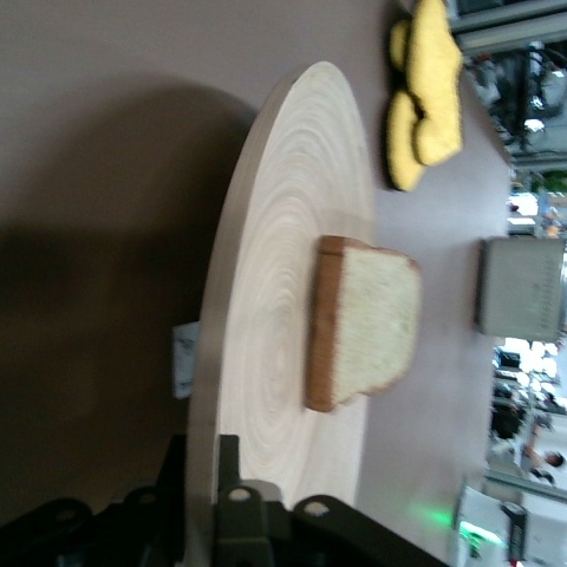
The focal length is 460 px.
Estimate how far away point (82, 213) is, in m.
0.174
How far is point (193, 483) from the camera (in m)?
0.116
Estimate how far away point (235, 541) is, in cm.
9.2
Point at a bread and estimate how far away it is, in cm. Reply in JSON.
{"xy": [366, 301], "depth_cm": 30.3}
